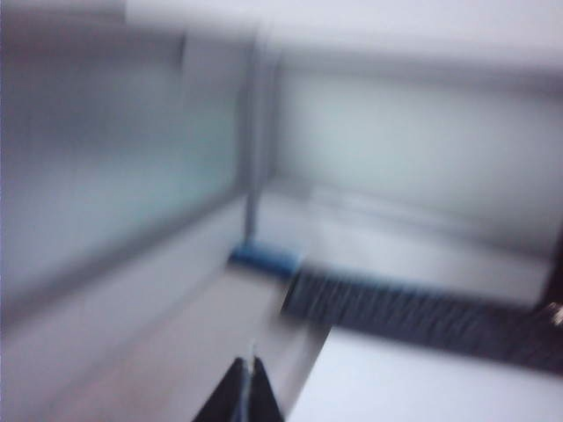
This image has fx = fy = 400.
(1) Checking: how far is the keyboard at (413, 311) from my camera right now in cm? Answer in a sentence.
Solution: It's 57.7 cm away.
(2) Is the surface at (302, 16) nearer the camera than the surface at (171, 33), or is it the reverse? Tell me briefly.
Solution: The surface at (171, 33), it seems.
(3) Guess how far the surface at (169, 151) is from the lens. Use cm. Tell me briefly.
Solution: 54.6 cm or so.
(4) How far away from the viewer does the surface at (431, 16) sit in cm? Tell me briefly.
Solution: Roughly 59.2 cm from the viewpoint.
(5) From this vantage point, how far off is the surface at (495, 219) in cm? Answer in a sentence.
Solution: The surface at (495, 219) sits about 64.4 cm away.
